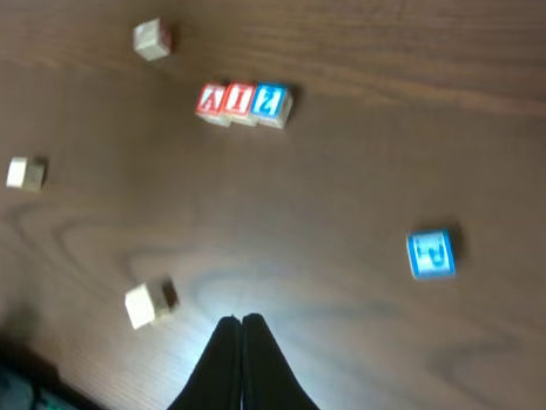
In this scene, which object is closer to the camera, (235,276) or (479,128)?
(479,128)

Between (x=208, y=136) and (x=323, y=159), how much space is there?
0.429 feet

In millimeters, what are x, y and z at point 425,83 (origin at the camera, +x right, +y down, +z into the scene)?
(138, -110, 360)

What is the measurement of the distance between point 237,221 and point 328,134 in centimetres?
12.5

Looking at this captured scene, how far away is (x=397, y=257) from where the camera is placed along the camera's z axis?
1.126 ft

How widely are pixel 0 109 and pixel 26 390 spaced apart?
39.7cm

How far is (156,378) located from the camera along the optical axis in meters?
0.391

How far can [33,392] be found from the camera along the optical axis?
16.03 inches

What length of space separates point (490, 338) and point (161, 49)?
431mm

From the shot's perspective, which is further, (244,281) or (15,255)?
(15,255)

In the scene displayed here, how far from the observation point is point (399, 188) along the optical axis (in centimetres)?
35.2

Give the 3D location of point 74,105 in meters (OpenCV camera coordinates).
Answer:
(-0.266, -0.134, 0.485)

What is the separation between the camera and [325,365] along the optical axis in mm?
345

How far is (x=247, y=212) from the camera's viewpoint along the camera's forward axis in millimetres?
390

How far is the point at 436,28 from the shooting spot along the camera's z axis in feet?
1.195

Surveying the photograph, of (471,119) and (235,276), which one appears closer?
(471,119)

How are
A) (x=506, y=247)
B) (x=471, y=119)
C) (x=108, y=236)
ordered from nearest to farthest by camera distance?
1. (x=506, y=247)
2. (x=471, y=119)
3. (x=108, y=236)

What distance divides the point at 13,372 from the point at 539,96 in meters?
0.605

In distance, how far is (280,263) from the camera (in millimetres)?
372

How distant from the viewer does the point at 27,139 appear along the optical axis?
502 millimetres

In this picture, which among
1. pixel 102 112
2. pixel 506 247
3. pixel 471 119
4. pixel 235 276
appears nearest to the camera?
pixel 506 247

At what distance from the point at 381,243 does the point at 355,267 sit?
0.031 meters

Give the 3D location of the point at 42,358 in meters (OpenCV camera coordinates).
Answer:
(-0.281, 0.189, 0.439)
